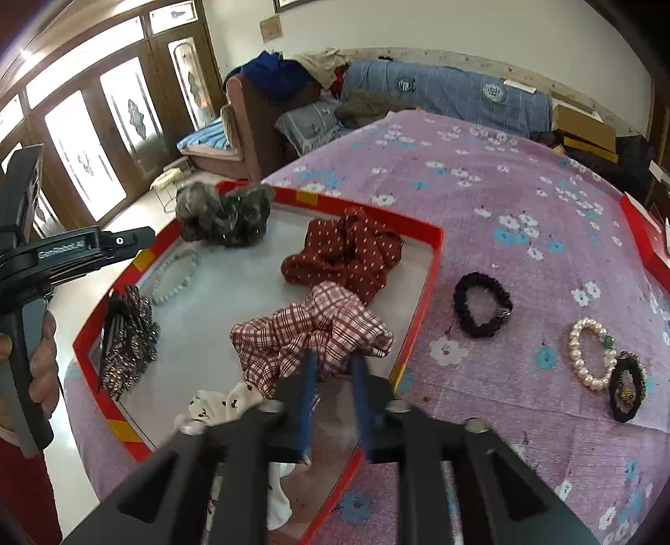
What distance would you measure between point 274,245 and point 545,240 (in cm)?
29.9

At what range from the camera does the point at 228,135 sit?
1515 mm

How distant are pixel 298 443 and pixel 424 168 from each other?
0.362 meters

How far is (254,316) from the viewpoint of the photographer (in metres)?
0.188

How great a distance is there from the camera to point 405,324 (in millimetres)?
175

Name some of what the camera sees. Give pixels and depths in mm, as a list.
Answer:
- purple flowered cloth (482, 189): 280 mm
- plaid scrunchie (310, 331): 136 mm
- red tray (436, 260): 185 mm

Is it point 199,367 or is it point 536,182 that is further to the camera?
point 536,182

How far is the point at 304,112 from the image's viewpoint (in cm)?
140.4

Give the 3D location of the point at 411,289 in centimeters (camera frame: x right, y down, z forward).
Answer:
(6.2, 0.0, 19.3)

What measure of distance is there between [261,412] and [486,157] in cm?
47.8

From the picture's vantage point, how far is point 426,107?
1.204 m

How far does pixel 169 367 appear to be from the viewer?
164 mm

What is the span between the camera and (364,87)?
137.1 centimetres

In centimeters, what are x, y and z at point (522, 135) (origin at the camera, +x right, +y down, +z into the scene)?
(104.5, -83.8, 91.1)

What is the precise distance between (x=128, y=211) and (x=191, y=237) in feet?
10.586

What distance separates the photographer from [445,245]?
22.4 cm

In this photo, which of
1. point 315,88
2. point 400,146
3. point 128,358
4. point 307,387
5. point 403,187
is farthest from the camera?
point 315,88

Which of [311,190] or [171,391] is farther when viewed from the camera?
[311,190]
